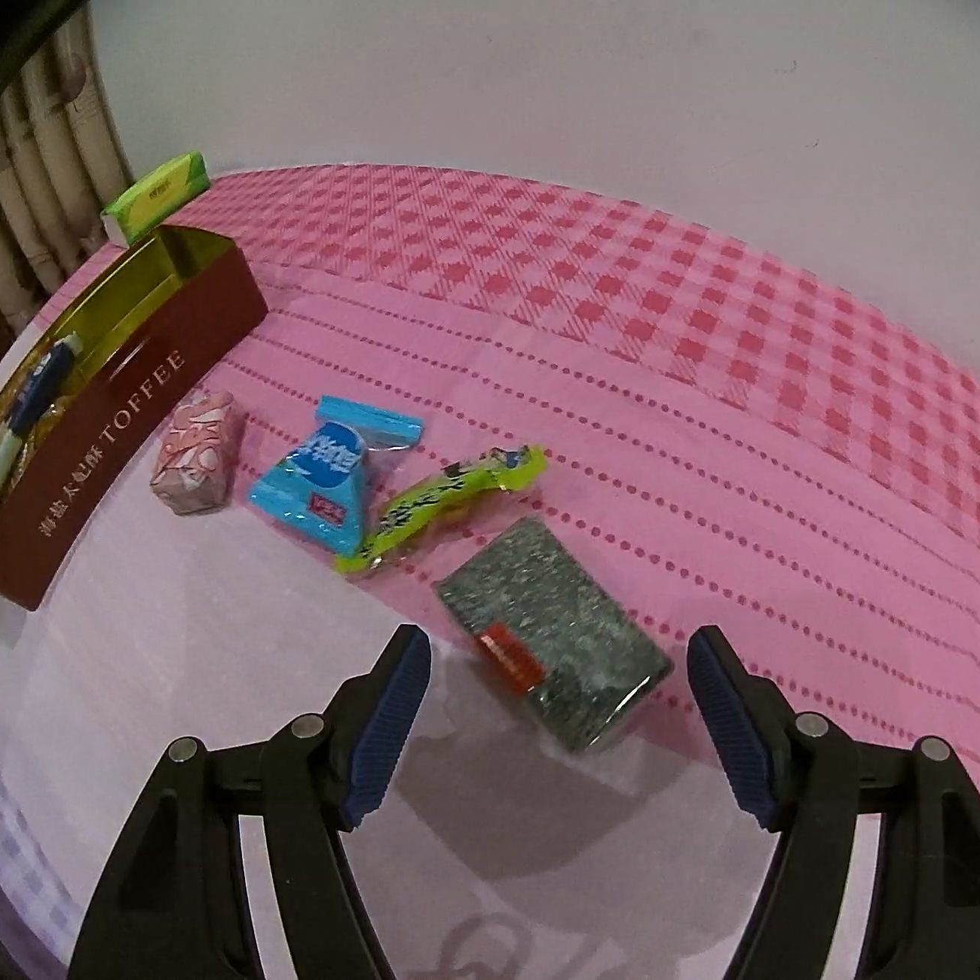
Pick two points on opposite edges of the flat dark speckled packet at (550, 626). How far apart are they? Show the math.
True size ≈ 5.5 cm
Edges: (484, 547), (625, 716)
Apparent size = √((625 - 484)² + (716 - 547)²) = 220 px
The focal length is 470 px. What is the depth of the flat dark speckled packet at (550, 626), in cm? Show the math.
Distance = focal length · true size / apparent size = 470 · 5.5 / 220 = 11.8 cm
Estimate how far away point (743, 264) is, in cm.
23.5
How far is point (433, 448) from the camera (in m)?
0.17
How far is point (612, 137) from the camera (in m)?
0.23
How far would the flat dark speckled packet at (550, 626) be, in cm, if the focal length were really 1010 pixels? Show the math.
Distance = focal length · true size / apparent size = 1010 · 5.5 / 220 = 25.2 cm
